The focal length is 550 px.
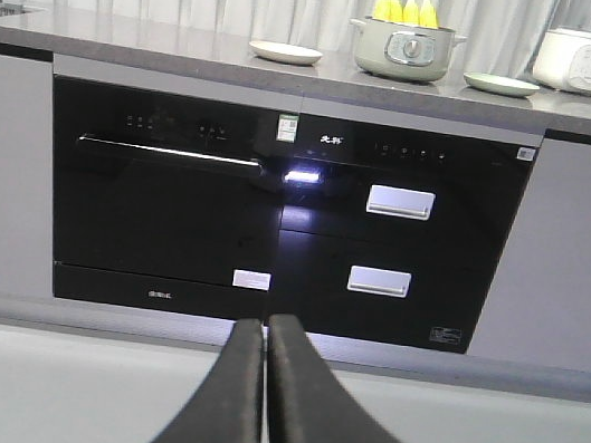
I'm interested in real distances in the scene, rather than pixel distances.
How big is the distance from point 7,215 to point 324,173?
0.84m

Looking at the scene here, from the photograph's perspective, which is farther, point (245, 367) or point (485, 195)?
point (485, 195)

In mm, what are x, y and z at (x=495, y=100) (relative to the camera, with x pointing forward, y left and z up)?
(1337, -468, 284)

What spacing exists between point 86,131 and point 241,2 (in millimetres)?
734

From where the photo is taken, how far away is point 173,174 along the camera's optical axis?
1380 mm

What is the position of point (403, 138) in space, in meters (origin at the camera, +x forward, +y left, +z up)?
(1.339, -0.257, 0.197)

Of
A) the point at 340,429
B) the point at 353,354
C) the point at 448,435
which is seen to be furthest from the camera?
the point at 353,354

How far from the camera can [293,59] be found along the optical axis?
1.36 metres

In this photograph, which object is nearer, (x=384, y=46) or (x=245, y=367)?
(x=245, y=367)

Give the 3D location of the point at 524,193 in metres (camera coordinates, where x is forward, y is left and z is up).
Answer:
(1.408, -0.561, 0.069)

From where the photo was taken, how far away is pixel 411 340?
62.39 inches

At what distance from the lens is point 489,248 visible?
4.818ft

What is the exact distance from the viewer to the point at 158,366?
1.55 m

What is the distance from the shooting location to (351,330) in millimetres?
1566

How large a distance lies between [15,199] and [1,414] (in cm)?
53.1

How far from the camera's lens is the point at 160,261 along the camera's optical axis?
1.51 meters

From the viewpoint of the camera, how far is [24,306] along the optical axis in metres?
1.58

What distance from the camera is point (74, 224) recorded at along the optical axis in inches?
56.89

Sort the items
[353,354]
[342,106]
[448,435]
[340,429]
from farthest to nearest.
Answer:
[353,354] > [448,435] > [342,106] > [340,429]

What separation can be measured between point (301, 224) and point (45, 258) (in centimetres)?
70.5

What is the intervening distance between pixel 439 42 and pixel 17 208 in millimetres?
1144

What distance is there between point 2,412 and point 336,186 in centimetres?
97.4

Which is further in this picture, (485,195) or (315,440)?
(485,195)
